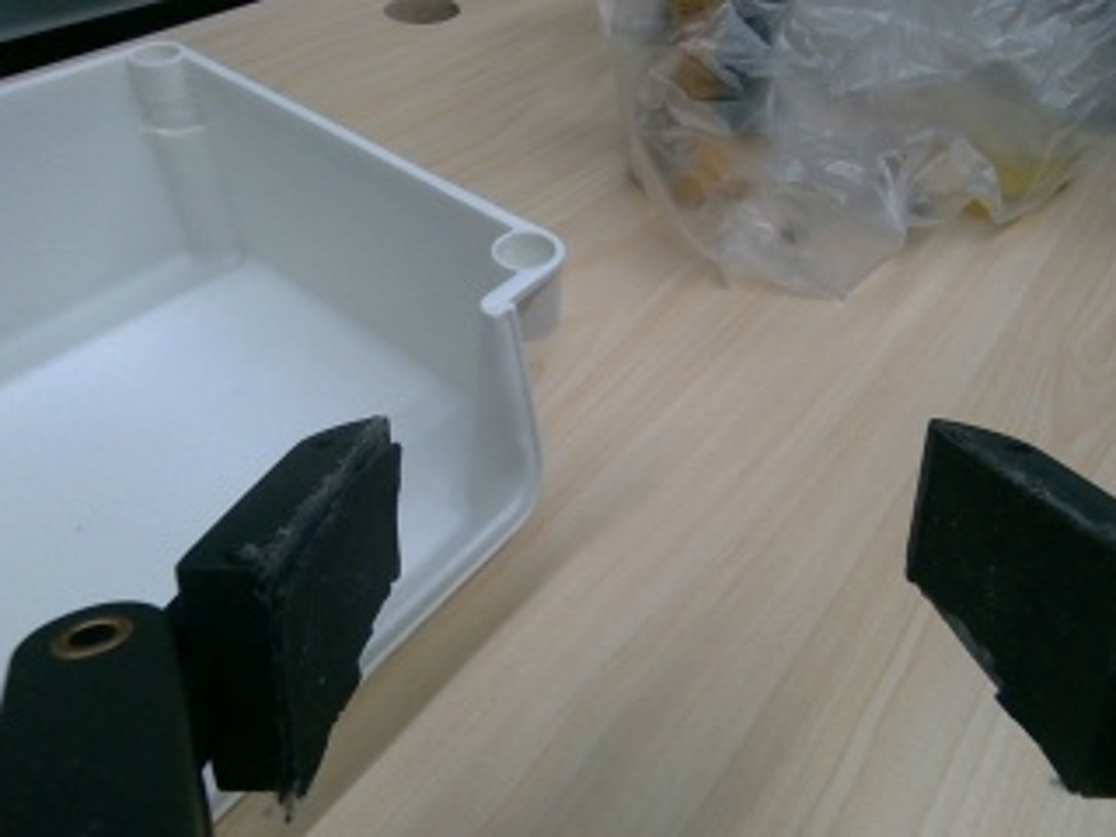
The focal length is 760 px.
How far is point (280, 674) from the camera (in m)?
0.067
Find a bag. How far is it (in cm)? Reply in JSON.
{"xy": [838, 120], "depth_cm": 29.6}
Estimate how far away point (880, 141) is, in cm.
30.6
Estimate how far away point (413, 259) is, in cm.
24.0
